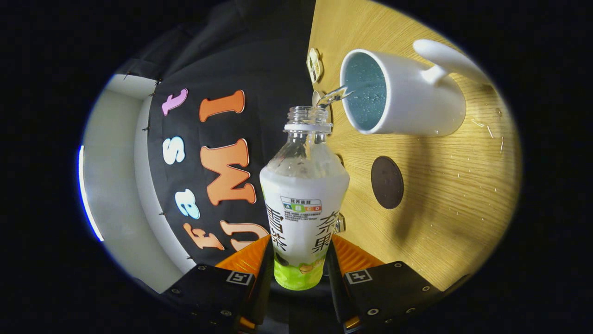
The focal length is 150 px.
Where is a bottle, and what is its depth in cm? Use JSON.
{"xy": [303, 175], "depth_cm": 7.9}
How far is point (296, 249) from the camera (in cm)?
9.8
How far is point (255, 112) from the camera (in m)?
0.641
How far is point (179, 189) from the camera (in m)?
0.717
